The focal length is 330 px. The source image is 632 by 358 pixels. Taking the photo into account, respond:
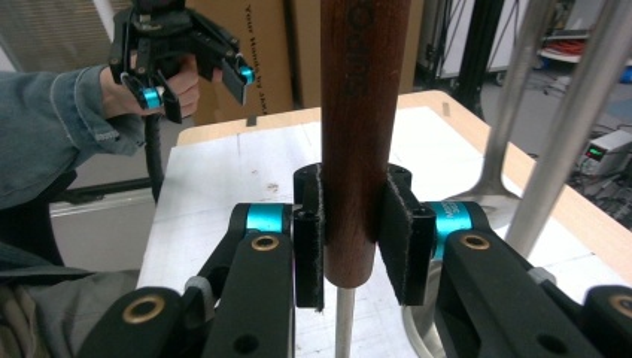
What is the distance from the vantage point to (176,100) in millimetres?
256

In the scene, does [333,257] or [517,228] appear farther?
[517,228]

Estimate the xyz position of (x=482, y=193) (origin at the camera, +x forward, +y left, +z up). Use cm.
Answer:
(28.3, -14.5, -1.3)

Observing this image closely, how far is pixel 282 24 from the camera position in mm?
1725

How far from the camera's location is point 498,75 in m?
2.23

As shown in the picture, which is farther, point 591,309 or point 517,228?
point 517,228

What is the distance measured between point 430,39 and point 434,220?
7.548 ft

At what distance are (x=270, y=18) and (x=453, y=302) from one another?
1783 mm

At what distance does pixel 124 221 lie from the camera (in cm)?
135.3

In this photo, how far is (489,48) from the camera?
1304mm

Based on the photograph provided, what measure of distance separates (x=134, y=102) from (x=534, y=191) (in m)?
0.40

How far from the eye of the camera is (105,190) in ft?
4.89

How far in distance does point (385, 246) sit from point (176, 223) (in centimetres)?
40.7

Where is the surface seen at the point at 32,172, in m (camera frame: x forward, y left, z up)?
(0.397, 0.352, 0.007)

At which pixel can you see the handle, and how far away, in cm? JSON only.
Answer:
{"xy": [362, 112], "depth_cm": 7.4}

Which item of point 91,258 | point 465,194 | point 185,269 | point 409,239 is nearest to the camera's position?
point 409,239

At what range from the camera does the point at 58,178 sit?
1.543 feet

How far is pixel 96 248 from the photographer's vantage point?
124.7 centimetres
